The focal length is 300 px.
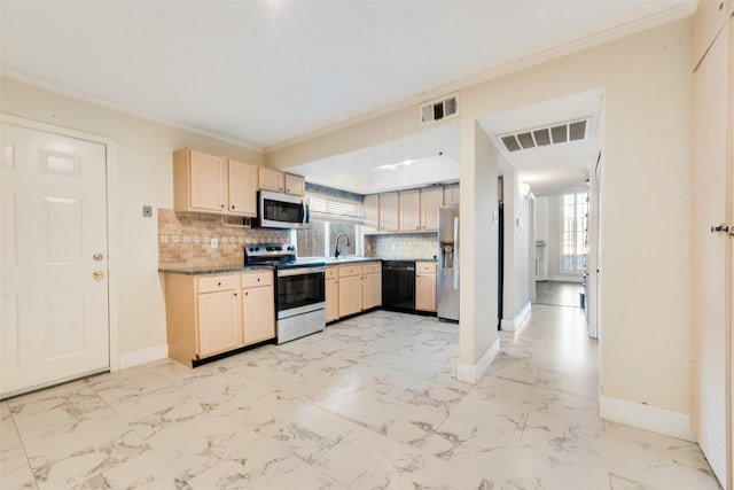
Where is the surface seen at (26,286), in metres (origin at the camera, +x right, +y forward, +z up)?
(-2.70, 2.39, -0.33)

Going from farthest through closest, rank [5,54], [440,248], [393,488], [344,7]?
[440,248]
[5,54]
[344,7]
[393,488]

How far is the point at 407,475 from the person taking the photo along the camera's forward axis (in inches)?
58.8

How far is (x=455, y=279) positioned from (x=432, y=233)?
134 cm

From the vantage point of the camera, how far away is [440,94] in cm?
261

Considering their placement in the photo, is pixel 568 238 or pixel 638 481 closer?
pixel 638 481

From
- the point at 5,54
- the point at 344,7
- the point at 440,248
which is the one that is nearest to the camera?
the point at 344,7

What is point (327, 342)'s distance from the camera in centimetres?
357

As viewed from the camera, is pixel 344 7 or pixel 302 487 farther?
pixel 344 7

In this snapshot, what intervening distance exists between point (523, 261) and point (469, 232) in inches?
116

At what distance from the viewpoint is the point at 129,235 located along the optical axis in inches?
115

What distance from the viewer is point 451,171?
15.5ft

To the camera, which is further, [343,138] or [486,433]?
[343,138]

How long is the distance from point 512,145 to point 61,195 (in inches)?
163

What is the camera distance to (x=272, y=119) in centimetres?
322

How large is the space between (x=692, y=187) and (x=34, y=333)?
185 inches

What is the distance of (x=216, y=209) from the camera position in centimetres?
332

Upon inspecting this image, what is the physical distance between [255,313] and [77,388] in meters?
1.48

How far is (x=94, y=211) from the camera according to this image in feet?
8.94

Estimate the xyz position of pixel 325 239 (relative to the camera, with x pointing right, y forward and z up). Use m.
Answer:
(-0.74, 5.36, 0.10)

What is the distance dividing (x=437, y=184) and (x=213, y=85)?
3.49 meters

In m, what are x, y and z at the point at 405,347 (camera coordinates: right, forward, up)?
(0.43, 3.39, -1.15)

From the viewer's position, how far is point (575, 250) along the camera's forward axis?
916 cm
